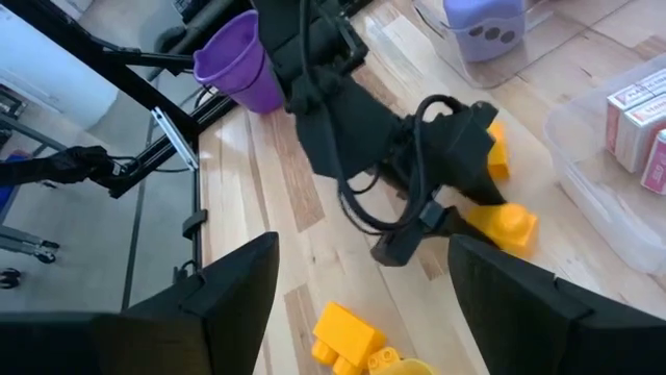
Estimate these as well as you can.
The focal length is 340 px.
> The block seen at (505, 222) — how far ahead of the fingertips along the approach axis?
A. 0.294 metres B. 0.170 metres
B.
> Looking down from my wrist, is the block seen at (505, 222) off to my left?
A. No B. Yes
A.
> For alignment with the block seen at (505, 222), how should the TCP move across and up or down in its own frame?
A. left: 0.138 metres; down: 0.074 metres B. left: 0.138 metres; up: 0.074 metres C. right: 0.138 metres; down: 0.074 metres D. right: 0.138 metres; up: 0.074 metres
C.
